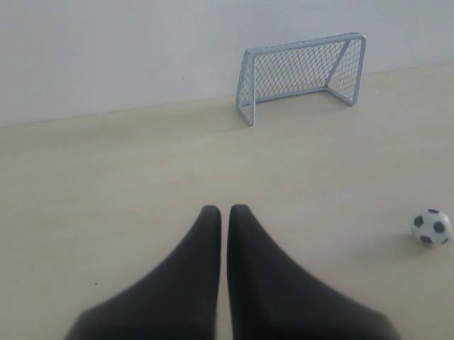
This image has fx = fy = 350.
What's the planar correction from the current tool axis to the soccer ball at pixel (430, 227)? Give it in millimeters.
196 mm to the right, then 113 mm down

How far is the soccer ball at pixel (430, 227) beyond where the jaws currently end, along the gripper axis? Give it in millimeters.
approx. 192 mm

